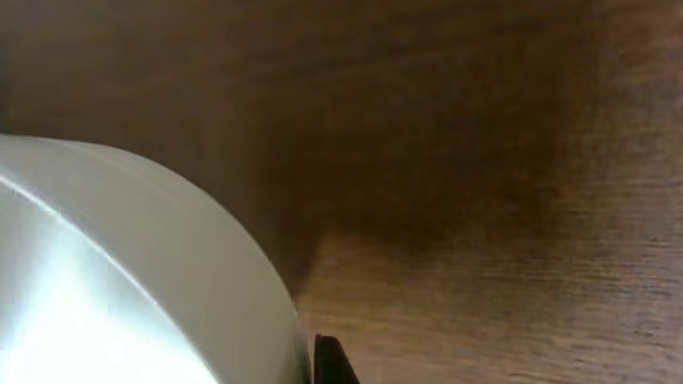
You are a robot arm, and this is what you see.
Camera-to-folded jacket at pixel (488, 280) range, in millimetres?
Not in frame
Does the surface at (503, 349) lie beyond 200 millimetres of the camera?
No
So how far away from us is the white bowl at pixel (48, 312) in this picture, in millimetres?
Approx. 117 millimetres
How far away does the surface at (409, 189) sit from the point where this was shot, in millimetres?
Approx. 116 millimetres
